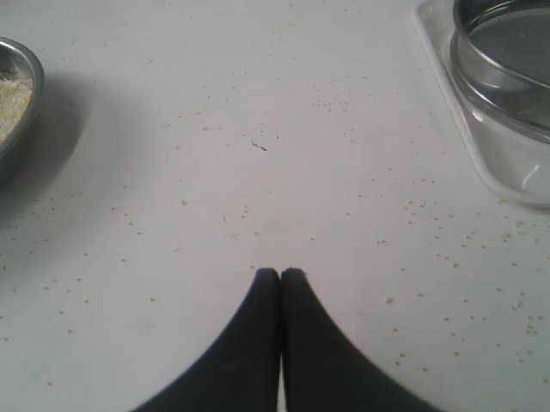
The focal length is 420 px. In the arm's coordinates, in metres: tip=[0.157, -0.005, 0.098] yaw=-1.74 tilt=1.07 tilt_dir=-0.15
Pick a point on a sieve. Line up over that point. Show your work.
Sieve: at (520, 40)
Where the gripper would land: (282, 407)
Offset right in the picture: about 0.214 m
Offset up in the picture: about 0.293 m
Picture right, in the arm's axes = (cos(yaw), sin(yaw)) = (cos(-1.74), sin(-1.74)) = (-0.168, -0.986)
Picture up, in the arm's axes = (-sin(yaw), cos(yaw)) = (0.986, -0.168)
Move = offset right * picture right + offset up * picture up = 0.214 * (-0.168, -0.986) + 0.293 * (0.986, -0.168) = (0.253, -0.260) m
New position = tip + move = (0.157, -0.005) + (0.253, -0.260) = (0.410, -0.265) m
Length of the move = sqrt(0.253^2 + (-0.260)^2) = 0.363 m
Lined up before moving (within 0.02 m)? 0.363 >= 0.02, so no
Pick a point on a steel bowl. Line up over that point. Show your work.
Steel bowl: at (20, 63)
Where the gripper would land: (282, 407)
Offset right in the picture: about -0.221 m
Offset up in the picture: about 0.262 m
Picture right, in the arm's axes = (cos(yaw), sin(yaw)) = (cos(-1.74), sin(-1.74)) = (-0.168, -0.986)
Picture up, in the arm's axes = (-sin(yaw), cos(yaw)) = (0.986, -0.168)
Move = offset right * picture right + offset up * picture up = -0.221 * (-0.168, -0.986) + 0.262 * (0.986, -0.168) = (0.295, 0.174) m
New position = tip + move = (0.157, -0.005) + (0.295, 0.174) = (0.452, 0.169) m
Length of the move = sqrt(0.295^2 + 0.174^2) = 0.342 m
Lined up before moving (within 0.02 m)? 0.342 >= 0.02, so no
